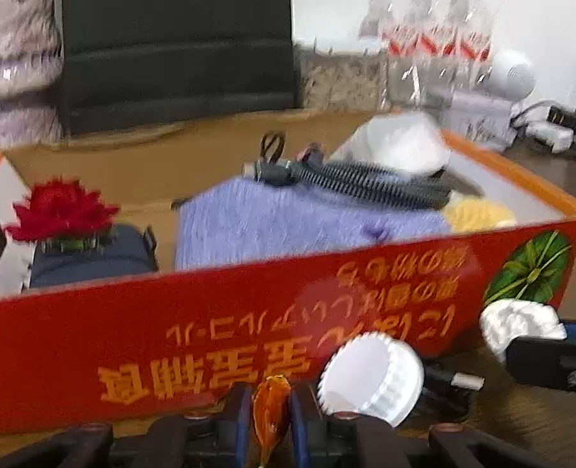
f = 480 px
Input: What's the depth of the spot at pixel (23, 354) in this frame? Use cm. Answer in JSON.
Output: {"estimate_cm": 14.7}
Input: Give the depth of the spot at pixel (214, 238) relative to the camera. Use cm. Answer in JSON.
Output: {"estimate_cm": 24.8}
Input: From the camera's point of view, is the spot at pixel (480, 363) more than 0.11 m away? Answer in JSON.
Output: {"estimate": true}
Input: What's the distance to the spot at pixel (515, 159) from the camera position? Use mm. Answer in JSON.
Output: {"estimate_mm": 546}
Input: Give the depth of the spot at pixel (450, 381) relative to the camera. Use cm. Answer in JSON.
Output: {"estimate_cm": 18.5}
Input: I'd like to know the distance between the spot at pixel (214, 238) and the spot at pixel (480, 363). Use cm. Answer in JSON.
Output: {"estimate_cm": 15.1}
